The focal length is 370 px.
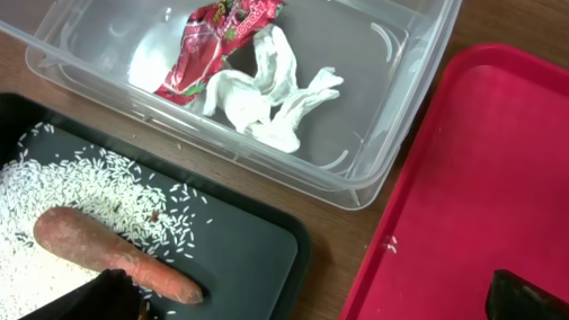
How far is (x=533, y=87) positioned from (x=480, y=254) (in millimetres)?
157

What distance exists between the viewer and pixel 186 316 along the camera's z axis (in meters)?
0.280

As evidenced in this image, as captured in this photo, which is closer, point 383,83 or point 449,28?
point 449,28

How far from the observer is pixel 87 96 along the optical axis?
323 mm

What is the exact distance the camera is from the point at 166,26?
1.101ft

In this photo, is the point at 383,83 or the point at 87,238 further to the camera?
the point at 383,83

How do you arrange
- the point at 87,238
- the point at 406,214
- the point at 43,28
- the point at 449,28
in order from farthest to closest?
the point at 43,28
the point at 406,214
the point at 87,238
the point at 449,28

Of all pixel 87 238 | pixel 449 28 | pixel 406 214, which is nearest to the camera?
pixel 449 28

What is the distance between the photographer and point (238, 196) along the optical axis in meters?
0.292

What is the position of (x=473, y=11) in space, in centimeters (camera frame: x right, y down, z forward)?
(17.8, -13.9, 32.8)

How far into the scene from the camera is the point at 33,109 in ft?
1.029

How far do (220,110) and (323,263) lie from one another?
14.5 cm

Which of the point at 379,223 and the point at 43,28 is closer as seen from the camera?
the point at 379,223

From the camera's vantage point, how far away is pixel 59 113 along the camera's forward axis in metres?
0.311

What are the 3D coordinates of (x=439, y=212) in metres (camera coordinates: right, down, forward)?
(0.126, 0.043, 0.287)

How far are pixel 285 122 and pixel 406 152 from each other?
103mm

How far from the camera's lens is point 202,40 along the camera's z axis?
0.290 metres

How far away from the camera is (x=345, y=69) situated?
31.5cm

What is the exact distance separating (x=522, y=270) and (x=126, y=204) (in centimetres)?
31.8

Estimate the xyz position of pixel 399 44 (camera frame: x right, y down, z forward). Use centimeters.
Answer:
(10.3, -10.3, 31.8)

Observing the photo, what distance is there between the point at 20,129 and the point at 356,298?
1.002 feet

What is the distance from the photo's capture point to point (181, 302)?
10.58 inches

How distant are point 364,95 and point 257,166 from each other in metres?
0.109
